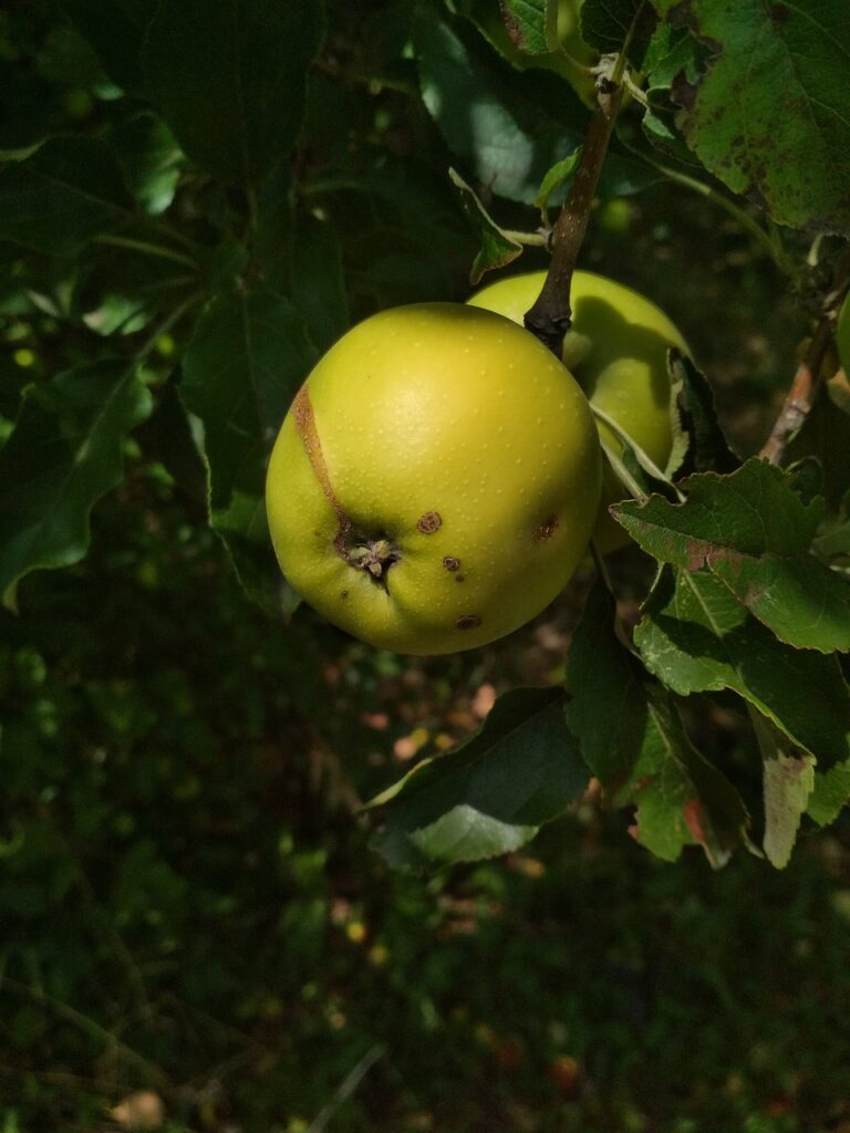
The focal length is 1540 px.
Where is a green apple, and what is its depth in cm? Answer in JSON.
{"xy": [433, 479], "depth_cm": 30.4}
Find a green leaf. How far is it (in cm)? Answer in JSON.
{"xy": [244, 416], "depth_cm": 36.3}
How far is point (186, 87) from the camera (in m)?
0.356
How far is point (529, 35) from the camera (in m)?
0.314
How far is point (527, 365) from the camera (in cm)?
31.2
